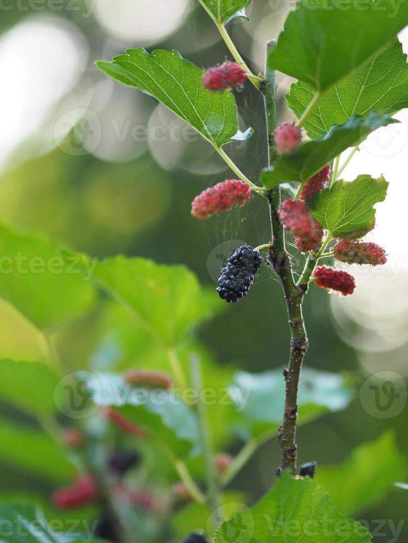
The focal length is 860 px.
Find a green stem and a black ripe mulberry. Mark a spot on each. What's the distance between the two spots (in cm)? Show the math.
Green stem: at (289, 291), depth: about 33.8 cm
Black ripe mulberry: at (238, 273), depth: about 35.0 cm
Offset in the image plane: about 2.1 cm
Depth offset = 35.0 - 33.8 = 1.2 cm
Distance = sqrt(offset in the image plane^2 + depth offset^2) = sqrt(2.1^2 + 1.2^2) = 2.4 cm
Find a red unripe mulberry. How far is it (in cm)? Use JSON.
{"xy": [220, 198], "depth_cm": 34.6}
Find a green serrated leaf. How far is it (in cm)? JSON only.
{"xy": [177, 91], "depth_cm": 37.0}
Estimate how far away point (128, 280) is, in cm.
51.6
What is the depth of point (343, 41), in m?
0.316
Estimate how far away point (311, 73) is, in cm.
32.7
